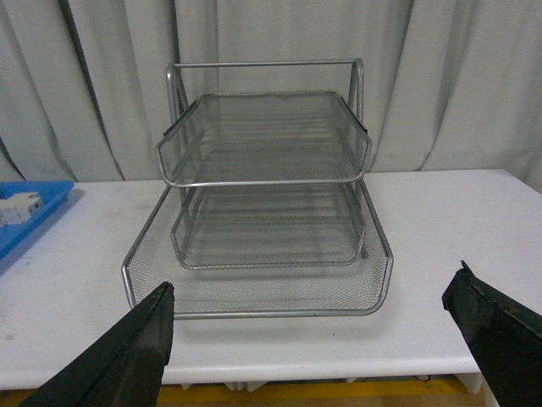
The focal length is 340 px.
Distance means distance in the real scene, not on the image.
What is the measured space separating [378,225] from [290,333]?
0.169m

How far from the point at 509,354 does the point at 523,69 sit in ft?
2.505

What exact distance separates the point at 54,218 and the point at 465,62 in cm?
82.0

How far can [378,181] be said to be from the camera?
728 millimetres

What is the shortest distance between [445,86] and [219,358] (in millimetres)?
639

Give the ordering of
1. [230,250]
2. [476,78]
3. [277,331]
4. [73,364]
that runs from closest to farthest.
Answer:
1. [73,364]
2. [277,331]
3. [230,250]
4. [476,78]

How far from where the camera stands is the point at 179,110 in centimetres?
59.4

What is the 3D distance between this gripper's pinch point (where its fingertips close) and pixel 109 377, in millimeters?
54

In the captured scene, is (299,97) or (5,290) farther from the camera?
(299,97)

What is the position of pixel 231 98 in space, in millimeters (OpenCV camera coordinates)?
(-76, -209, 649)

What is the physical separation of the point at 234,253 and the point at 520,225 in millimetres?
496

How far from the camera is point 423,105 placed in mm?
671

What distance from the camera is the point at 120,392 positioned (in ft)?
0.231

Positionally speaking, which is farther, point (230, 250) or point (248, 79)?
point (248, 79)

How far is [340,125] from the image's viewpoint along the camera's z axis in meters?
0.575

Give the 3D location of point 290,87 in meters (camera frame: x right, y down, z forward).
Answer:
(0.038, -0.235, 0.660)

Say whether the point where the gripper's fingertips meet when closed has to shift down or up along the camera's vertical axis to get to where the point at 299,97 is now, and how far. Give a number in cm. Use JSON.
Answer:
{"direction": "up", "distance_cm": 23.4}

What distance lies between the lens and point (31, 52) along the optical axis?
59.6cm

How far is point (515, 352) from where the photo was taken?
0.249ft

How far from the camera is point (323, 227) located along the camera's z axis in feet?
1.870

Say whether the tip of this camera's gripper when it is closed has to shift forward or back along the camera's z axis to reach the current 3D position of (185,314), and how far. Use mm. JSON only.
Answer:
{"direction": "forward", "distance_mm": 213}

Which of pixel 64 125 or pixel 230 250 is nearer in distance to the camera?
pixel 230 250

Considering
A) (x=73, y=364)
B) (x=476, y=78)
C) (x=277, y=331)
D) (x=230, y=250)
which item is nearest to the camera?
(x=73, y=364)

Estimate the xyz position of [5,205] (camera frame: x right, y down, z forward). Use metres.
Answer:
(-0.480, -0.004, 0.603)

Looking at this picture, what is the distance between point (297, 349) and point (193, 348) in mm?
119

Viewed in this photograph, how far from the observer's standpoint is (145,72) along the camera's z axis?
24.04 inches

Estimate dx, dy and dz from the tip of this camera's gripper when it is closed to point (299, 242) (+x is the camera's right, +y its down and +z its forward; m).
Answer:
(0.037, 0.033, 0.443)
